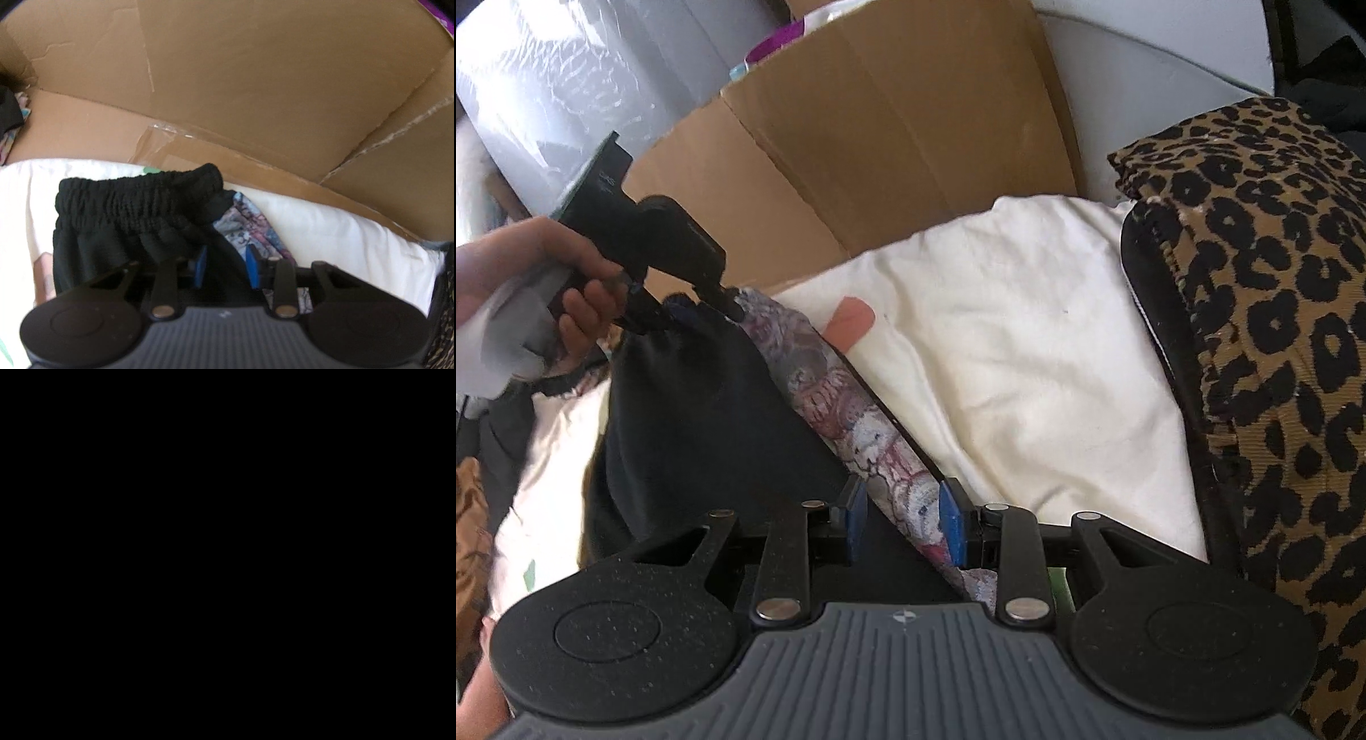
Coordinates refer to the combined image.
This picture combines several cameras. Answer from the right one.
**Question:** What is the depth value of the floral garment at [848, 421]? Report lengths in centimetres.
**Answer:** About 24.1 centimetres

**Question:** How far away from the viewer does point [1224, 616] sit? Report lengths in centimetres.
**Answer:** About 4.4 centimetres

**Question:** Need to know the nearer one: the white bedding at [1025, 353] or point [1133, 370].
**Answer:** Point [1133, 370]

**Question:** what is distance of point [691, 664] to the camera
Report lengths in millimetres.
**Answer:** About 41 millimetres

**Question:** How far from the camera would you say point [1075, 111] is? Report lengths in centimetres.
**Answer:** About 24.3 centimetres

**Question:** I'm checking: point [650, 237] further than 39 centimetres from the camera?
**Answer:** Nope

